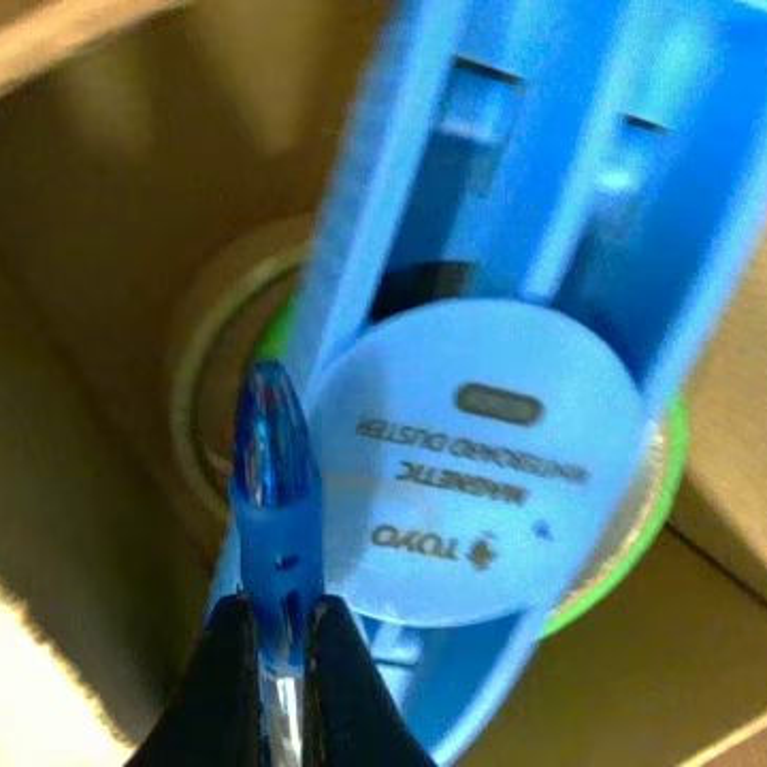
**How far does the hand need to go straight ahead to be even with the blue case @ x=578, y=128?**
Still 0.026 m.

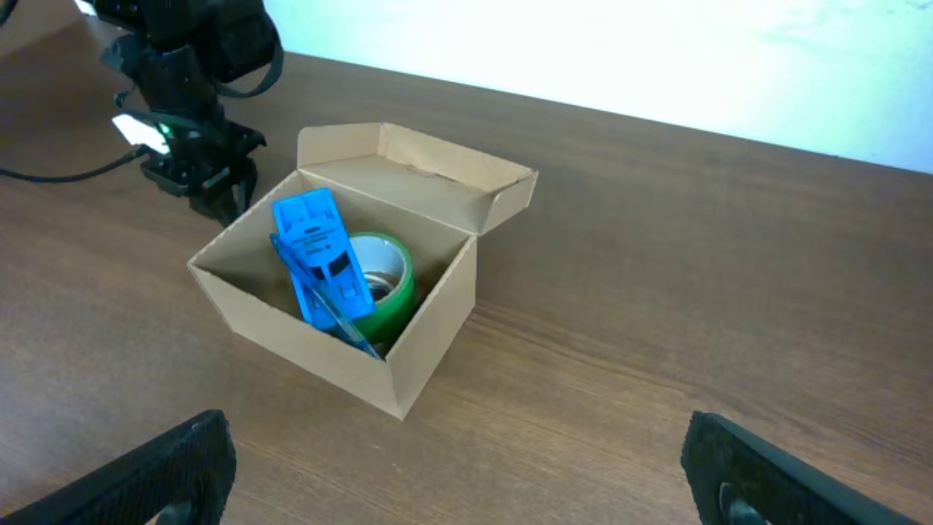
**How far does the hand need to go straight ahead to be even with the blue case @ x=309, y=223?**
Still 0.306 m.

